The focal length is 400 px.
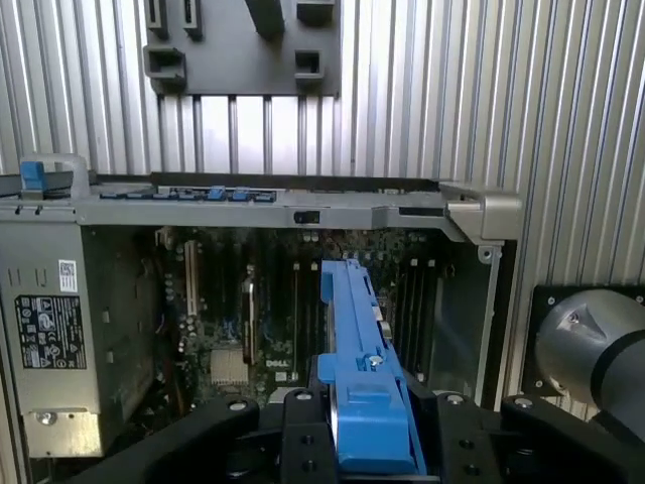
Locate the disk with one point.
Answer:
(353, 333)

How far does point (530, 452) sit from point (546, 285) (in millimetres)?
474

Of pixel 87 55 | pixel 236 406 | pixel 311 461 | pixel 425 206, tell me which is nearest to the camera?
pixel 311 461

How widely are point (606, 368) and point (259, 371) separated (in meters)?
0.401

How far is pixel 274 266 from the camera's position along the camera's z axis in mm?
469

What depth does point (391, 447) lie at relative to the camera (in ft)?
0.326

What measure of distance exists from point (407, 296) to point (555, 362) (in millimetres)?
216

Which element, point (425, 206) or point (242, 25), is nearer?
point (425, 206)

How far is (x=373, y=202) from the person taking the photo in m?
0.341

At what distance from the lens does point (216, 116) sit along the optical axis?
448 mm

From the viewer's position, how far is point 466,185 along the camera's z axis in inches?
15.17

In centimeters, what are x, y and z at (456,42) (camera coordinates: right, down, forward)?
(15.2, -23.3, 45.0)

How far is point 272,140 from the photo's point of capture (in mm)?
457

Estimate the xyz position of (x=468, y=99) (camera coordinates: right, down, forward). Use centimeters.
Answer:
(17.0, -17.2, 46.1)

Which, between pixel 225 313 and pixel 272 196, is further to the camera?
pixel 225 313

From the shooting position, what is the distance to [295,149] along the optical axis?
46.1cm

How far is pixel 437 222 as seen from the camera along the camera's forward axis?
0.328 metres

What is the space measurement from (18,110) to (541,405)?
1.786ft
